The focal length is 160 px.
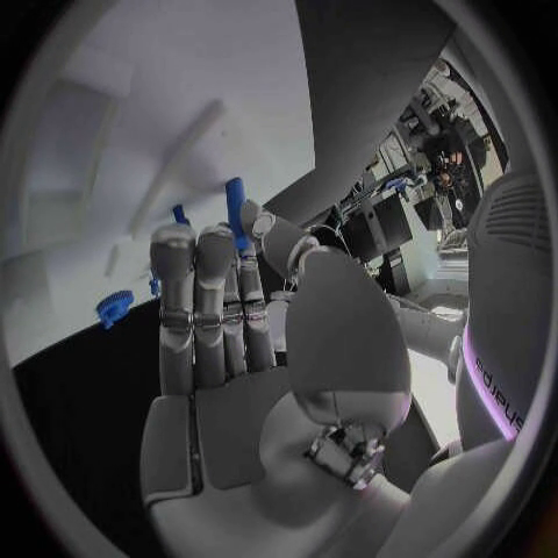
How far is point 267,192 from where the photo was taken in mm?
190

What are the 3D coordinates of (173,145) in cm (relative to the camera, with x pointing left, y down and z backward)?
(5.6, -5.8, -6.3)

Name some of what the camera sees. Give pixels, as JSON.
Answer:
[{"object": "blue peg", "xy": [237, 209]}]

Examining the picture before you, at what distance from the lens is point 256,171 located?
0.13 m

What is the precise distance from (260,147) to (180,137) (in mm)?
63

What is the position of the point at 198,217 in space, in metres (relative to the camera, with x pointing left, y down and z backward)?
(0.080, -0.051, -0.146)

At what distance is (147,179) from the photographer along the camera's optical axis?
0.07 meters

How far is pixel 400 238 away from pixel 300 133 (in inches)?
44.29

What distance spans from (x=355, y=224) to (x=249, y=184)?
1.11m

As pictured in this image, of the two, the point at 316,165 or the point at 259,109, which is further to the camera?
the point at 316,165

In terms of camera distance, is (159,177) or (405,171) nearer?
(159,177)

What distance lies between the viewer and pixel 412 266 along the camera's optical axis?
232.5 centimetres

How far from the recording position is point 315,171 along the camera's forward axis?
0.665 ft

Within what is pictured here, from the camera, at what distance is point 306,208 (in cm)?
38.6

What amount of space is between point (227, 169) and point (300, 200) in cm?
21.9

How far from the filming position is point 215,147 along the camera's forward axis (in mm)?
83

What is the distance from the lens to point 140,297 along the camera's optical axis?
0.739 feet

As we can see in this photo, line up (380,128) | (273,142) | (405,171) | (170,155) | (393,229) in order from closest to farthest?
(170,155)
(273,142)
(380,128)
(405,171)
(393,229)
